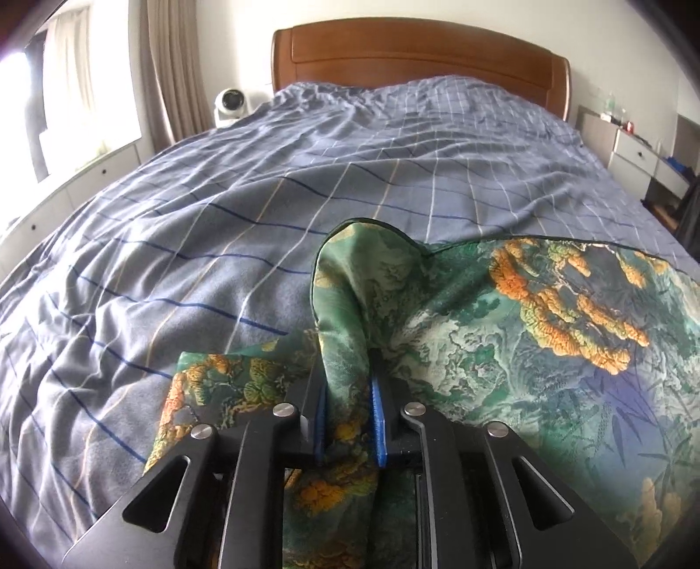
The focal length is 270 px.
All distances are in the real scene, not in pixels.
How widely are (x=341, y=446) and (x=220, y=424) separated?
57 millimetres

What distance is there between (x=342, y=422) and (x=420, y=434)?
0.031m

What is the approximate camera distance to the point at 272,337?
135 millimetres

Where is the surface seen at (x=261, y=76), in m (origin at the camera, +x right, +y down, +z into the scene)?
(-0.606, -1.490, 1.382)

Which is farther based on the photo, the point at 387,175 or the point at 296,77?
the point at 296,77

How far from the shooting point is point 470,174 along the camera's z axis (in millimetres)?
318

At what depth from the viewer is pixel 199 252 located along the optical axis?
0.186 m

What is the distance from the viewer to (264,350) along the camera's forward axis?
0.424 ft

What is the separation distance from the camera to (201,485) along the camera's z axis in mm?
46

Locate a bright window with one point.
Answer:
(16, 109)

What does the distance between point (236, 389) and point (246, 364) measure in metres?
0.014

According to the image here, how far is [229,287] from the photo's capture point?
157 mm

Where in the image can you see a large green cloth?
[503, 333]

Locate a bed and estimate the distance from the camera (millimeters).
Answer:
(263, 210), 214 millimeters

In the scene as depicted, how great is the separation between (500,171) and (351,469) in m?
0.446

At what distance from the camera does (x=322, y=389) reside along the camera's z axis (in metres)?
0.091

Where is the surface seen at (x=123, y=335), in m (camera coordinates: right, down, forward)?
(-0.154, 0.031, 0.135)

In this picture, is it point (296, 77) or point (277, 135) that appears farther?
point (296, 77)

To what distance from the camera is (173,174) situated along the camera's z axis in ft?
1.231

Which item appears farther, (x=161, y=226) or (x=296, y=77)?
(x=296, y=77)
